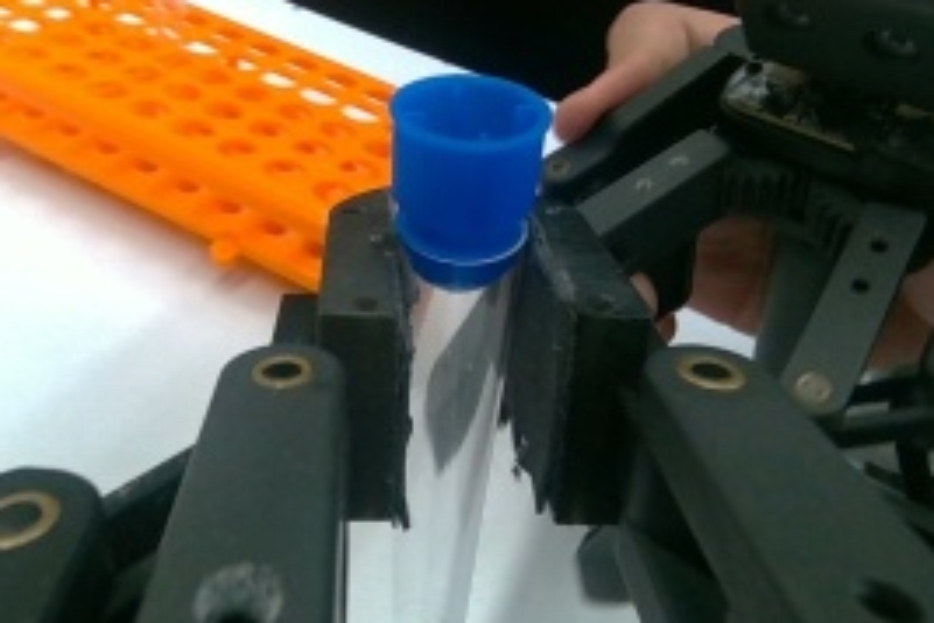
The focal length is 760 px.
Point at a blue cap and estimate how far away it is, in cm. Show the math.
Pixel: (470, 120)
Edge pixels: (472, 75), (472, 285)
Size in the image = 285 - 75 = 210 px
Actual size ≈ 2.7 cm
Distance from the camera = focal length · actual size / size in the image = 760 · 2.7 / 210 = 9.8 cm
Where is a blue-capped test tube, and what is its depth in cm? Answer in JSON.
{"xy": [470, 169], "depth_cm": 8.7}
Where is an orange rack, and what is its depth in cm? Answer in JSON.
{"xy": [229, 131], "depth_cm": 31.7}
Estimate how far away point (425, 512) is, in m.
0.112
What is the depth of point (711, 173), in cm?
15.7
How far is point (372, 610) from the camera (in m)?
0.215
